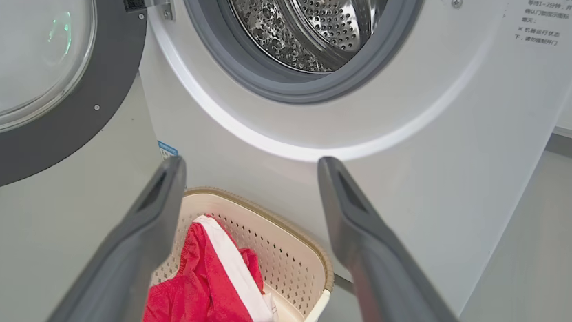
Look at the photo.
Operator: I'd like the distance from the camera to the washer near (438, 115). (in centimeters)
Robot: 33.9
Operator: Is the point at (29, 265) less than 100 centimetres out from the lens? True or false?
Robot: True
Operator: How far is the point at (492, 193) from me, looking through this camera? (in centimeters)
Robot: 35.2
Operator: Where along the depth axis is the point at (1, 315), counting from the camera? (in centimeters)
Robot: 50.4
